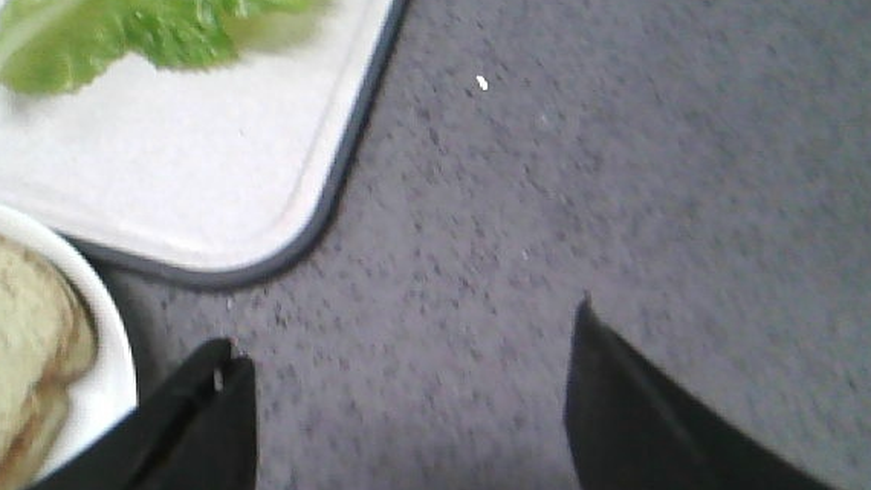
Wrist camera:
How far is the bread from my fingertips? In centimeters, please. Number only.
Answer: 17.4
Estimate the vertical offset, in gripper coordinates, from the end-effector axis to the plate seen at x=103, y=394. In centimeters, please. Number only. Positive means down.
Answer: 7.4
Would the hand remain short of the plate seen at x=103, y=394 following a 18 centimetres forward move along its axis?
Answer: No
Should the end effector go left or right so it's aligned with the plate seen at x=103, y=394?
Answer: left
